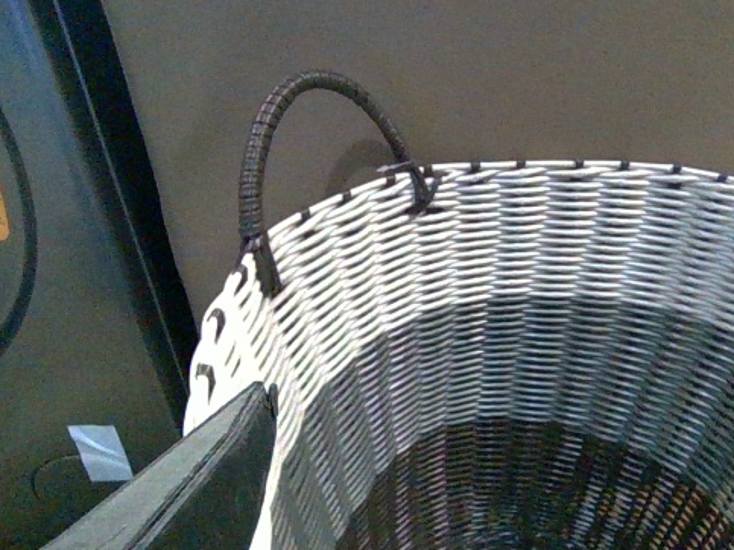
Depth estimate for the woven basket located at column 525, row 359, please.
About 17 in.
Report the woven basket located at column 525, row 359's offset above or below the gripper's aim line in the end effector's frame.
8 in down.
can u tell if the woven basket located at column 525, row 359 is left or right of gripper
Right.
